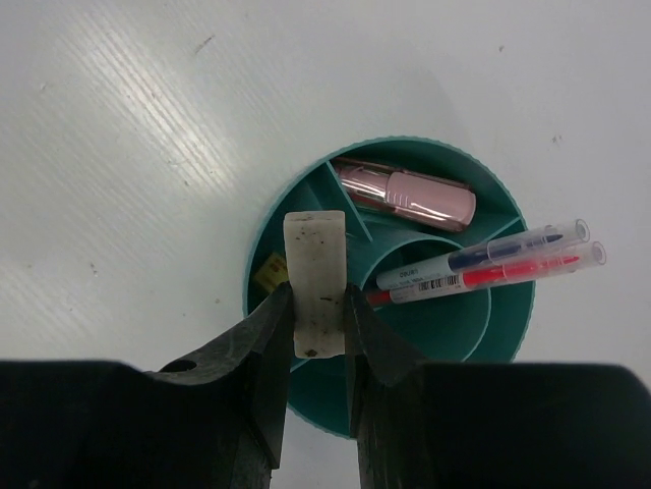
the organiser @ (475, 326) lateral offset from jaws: right: 2.7 inches
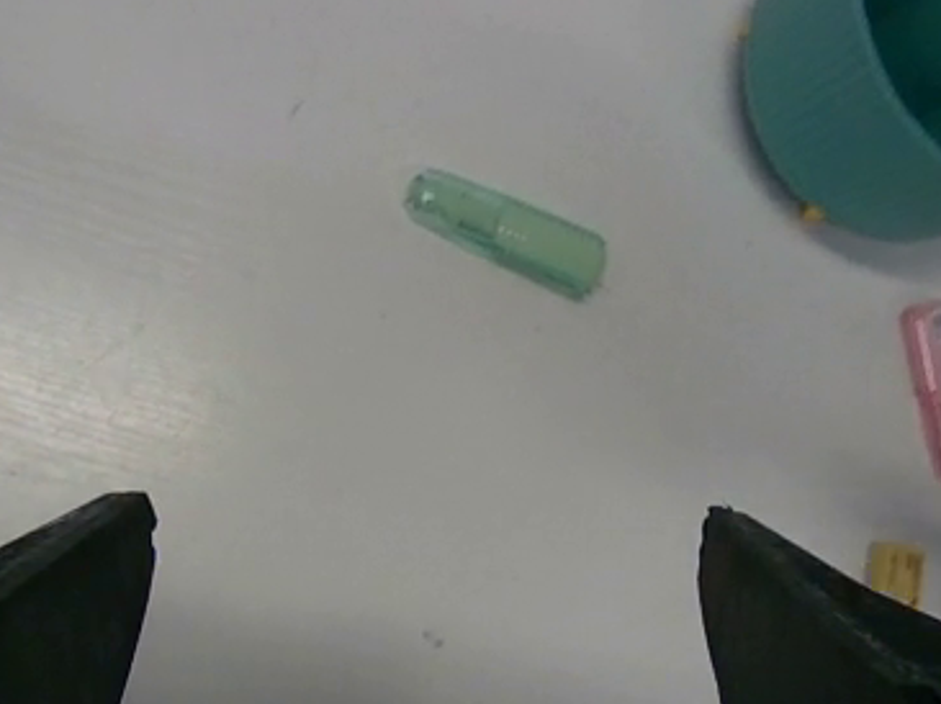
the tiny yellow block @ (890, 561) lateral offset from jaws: right: 7.7 inches
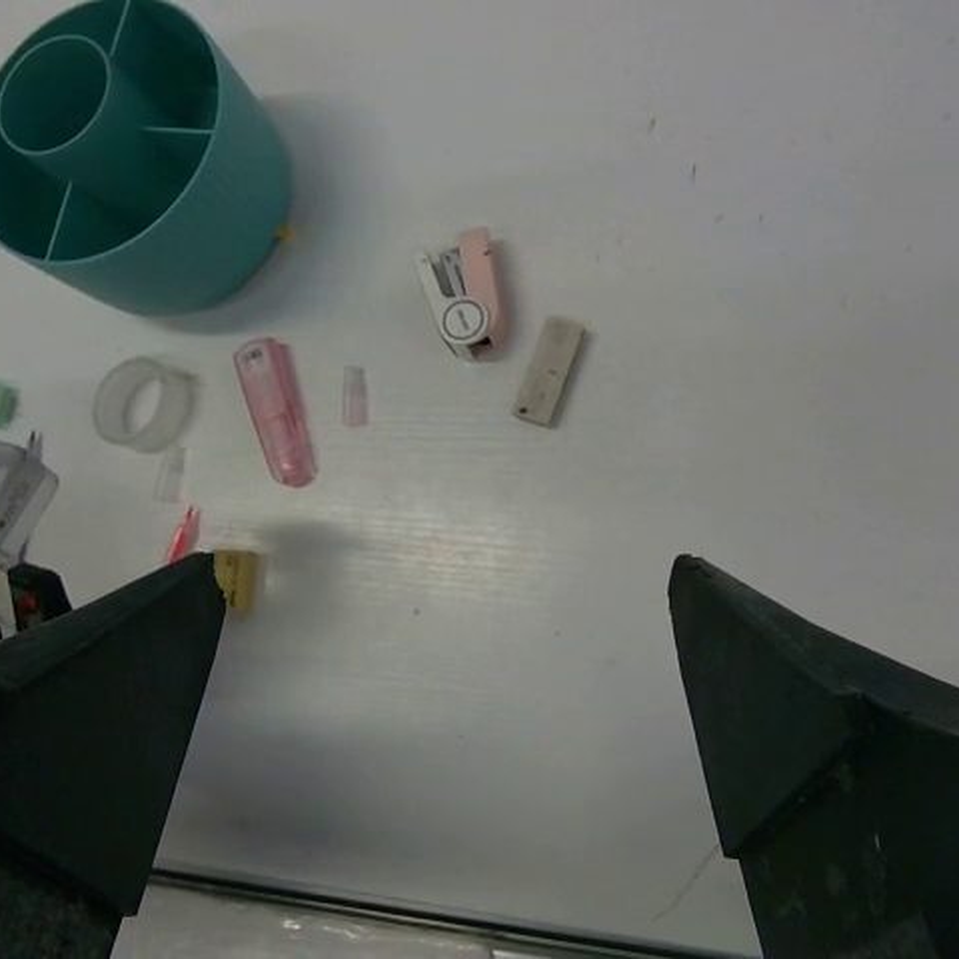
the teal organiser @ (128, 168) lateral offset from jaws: left: 6.5 inches
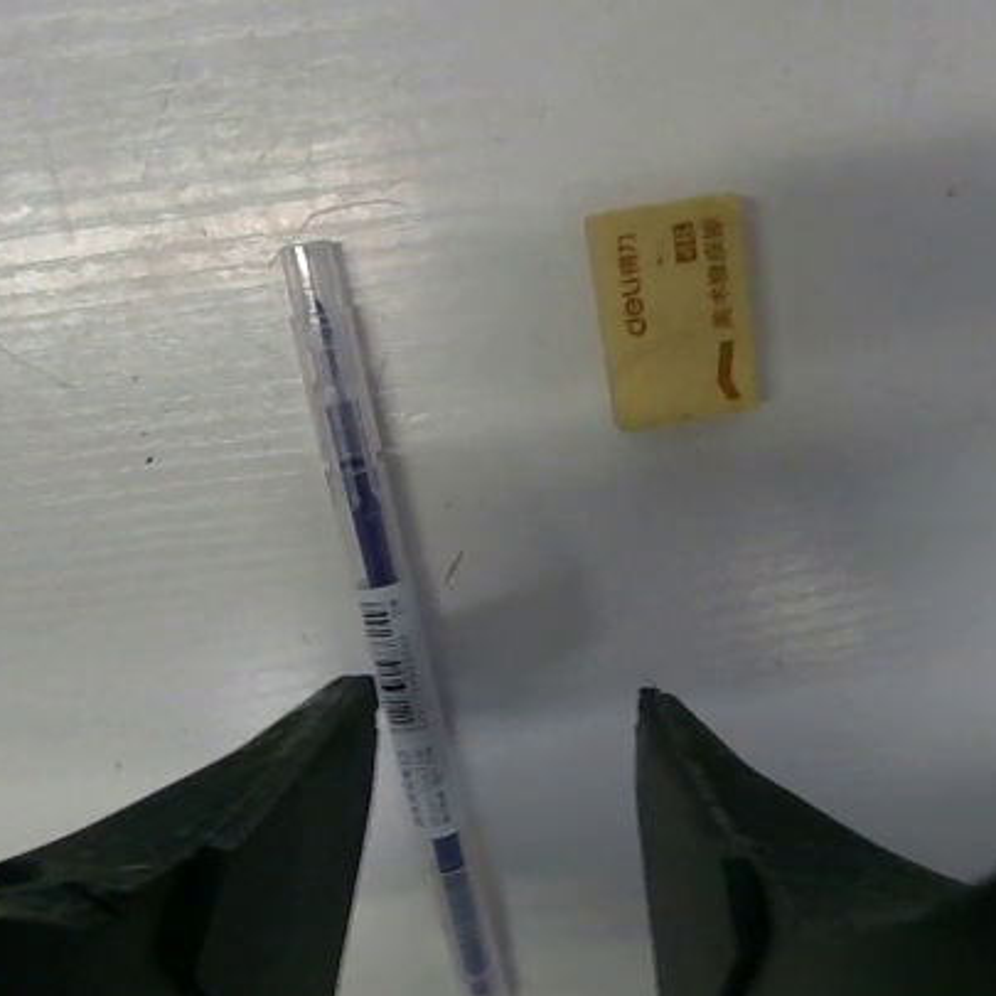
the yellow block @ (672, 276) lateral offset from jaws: right: 1.0 inches
